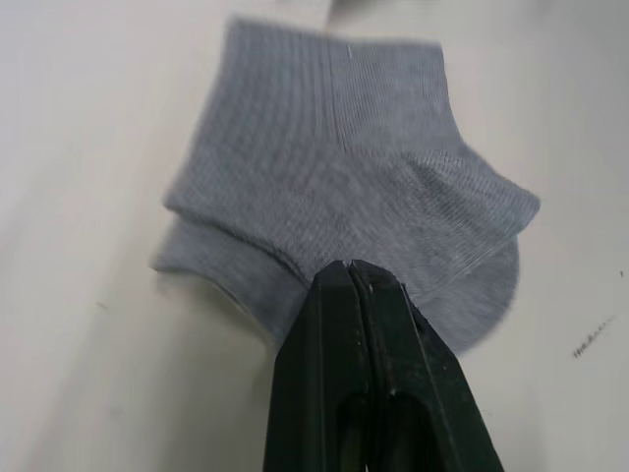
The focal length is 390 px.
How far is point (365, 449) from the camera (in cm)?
5.9
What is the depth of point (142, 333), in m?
0.10
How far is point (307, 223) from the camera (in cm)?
10.0
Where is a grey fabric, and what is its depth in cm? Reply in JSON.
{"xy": [330, 154], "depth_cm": 10.8}
